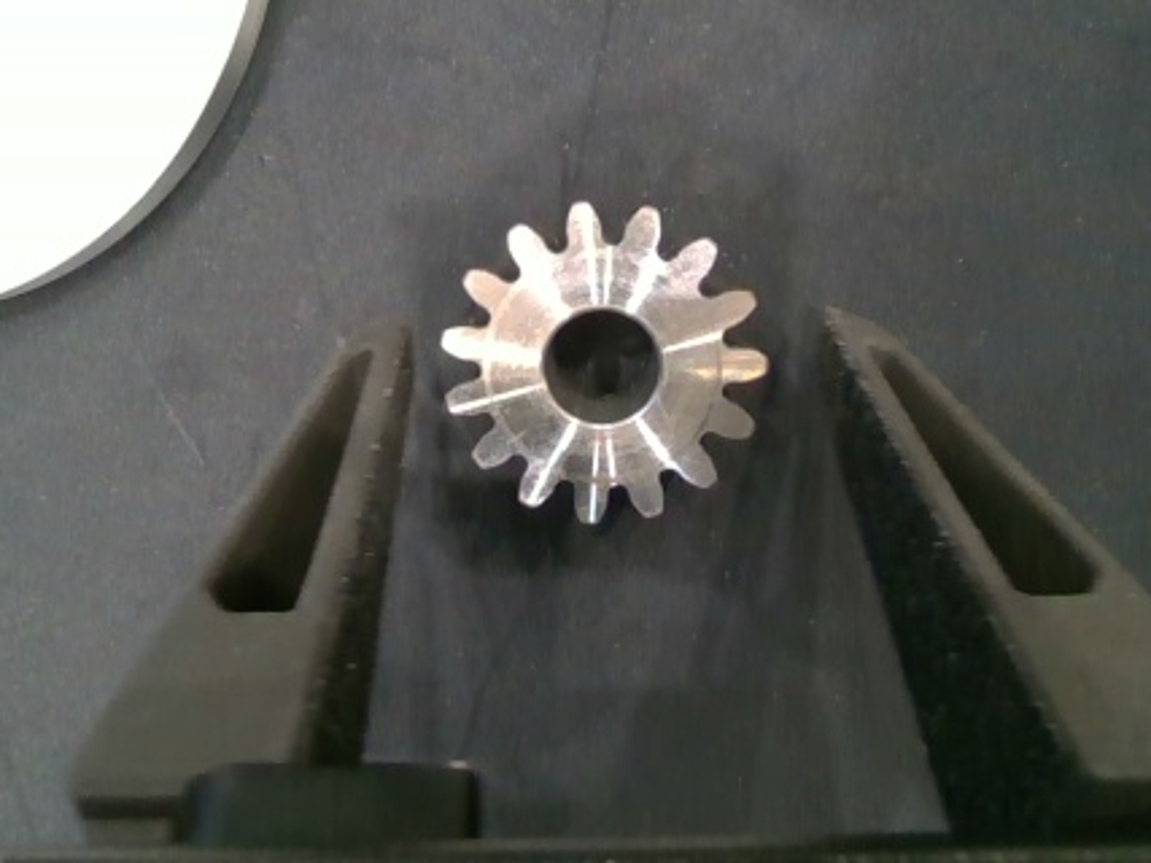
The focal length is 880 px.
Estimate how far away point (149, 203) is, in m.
0.137
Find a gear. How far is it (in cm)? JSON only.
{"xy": [602, 354], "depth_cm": 12.4}
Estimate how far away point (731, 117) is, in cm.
13.0
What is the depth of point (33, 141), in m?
0.133
